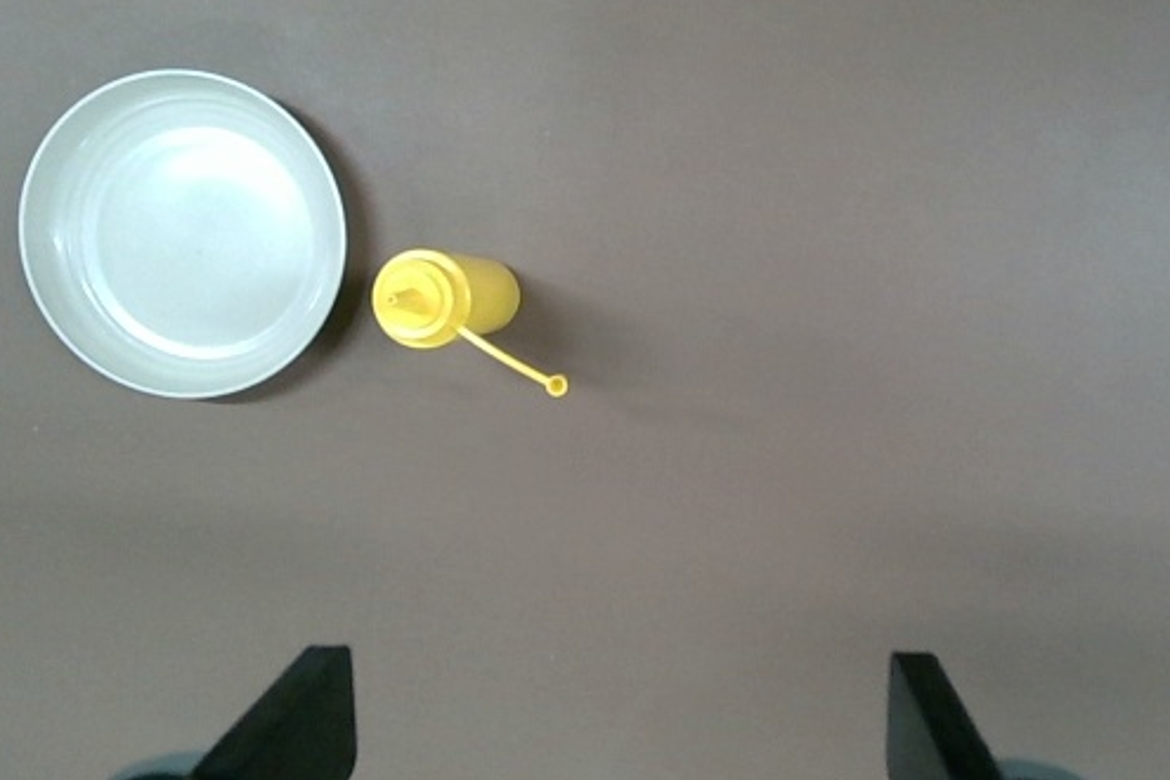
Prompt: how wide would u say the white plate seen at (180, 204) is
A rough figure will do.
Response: around 0.20 m

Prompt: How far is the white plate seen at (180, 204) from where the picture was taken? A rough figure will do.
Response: around 0.57 m

